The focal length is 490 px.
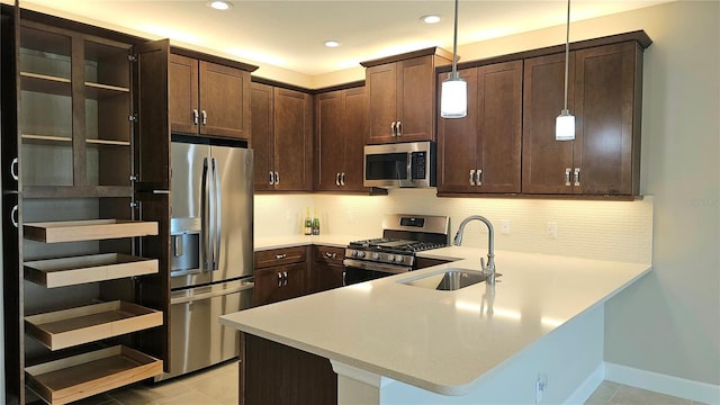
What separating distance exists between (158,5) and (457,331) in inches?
115

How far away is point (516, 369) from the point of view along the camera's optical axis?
224 centimetres

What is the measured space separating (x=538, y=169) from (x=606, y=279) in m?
0.95

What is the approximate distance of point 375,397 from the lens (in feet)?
4.80

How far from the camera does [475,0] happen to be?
10.3 ft

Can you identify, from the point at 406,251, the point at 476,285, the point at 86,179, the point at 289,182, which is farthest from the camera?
the point at 289,182

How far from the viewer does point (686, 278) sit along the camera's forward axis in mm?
3186

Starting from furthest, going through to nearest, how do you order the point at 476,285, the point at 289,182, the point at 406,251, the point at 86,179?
the point at 289,182
the point at 406,251
the point at 86,179
the point at 476,285

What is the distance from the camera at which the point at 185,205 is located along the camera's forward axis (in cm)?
350

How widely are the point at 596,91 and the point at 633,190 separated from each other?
0.68 m

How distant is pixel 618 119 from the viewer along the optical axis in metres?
3.09

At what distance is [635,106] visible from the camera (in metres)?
3.07

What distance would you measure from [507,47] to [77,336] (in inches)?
142

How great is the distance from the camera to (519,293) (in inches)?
92.4

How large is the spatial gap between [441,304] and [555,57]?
2.10 metres

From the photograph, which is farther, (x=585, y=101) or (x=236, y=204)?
(x=236, y=204)

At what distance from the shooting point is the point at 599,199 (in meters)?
3.22

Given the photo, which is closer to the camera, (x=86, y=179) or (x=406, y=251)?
(x=86, y=179)

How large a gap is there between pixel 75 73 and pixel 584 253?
362cm

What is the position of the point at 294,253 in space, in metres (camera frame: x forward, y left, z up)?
(4.37, 0.59, -0.46)

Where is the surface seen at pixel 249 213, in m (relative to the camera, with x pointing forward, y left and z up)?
(3.93, 0.90, -0.09)

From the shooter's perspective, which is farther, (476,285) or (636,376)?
(636,376)

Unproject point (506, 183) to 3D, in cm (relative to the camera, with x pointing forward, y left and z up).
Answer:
(355, -107, 14)
